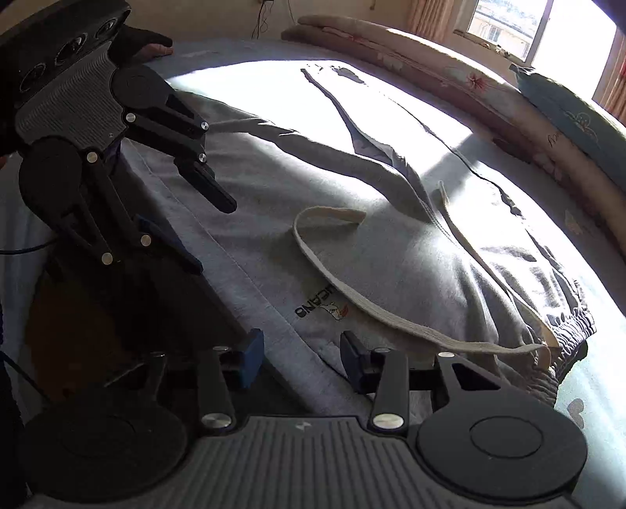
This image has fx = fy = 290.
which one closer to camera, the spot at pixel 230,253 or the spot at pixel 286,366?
The spot at pixel 286,366
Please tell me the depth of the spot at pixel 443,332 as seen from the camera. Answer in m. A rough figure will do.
0.21 meters
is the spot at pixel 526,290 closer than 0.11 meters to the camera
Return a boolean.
False
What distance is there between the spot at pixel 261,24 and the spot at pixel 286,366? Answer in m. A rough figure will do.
2.10 meters
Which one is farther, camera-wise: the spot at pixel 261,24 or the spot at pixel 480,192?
The spot at pixel 261,24
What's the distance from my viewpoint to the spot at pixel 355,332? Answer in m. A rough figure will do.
0.20 meters
